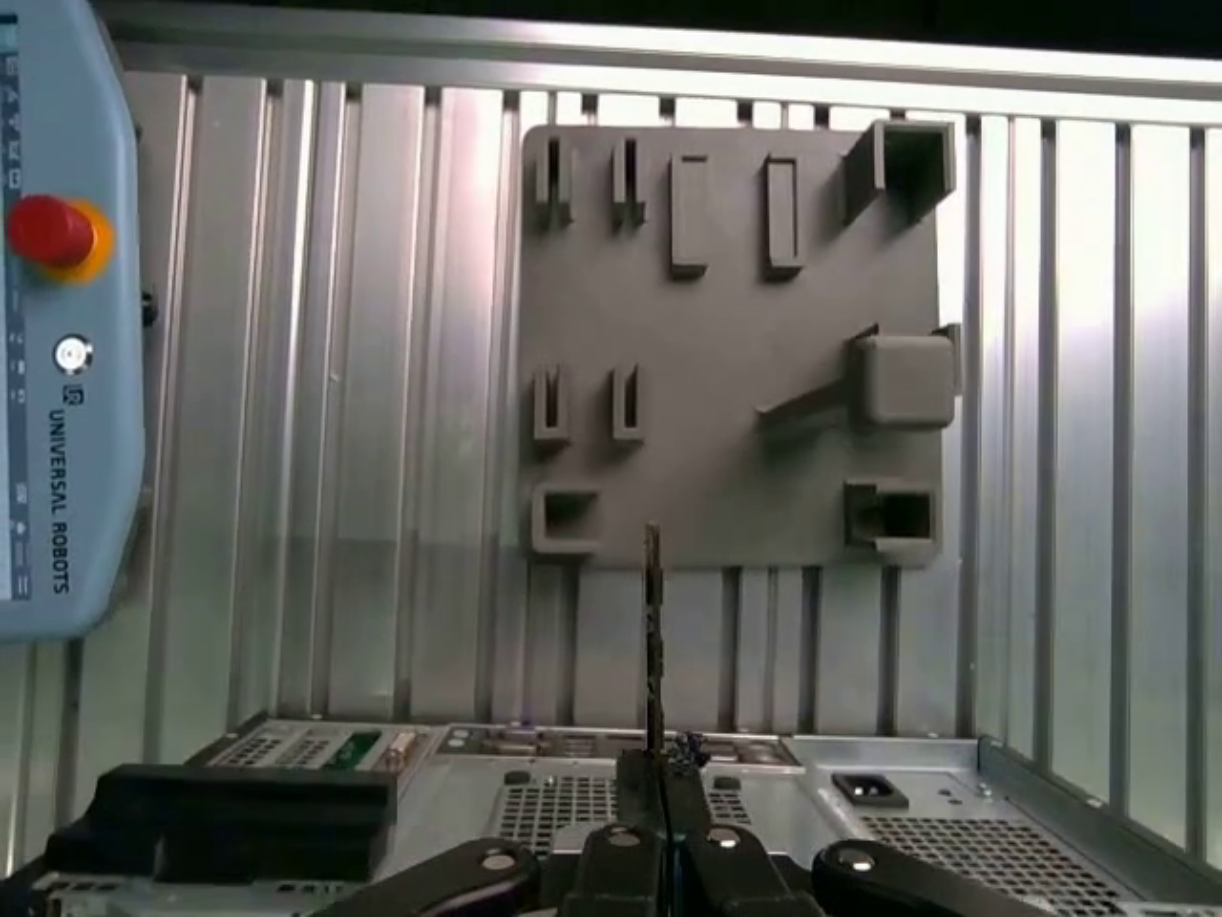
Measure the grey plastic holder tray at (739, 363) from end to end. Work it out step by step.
True span: about 21.4 cm
Edges: (736, 130), (739, 563)
Apparent span = sqrt((739 - 736)^2 + (563 - 130)^2) = 433 px
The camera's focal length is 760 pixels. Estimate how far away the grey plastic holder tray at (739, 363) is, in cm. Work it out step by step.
Depth = focal length * true span / apparent span = 760 * 21.4 / 433 = 37.6 cm
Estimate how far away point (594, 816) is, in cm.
26.6
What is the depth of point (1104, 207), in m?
0.387
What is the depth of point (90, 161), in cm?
32.8
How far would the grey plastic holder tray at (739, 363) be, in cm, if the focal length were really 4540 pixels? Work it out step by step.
Depth = focal length * true span / apparent span = 4540 * 21.4 / 433 = 224.4 cm
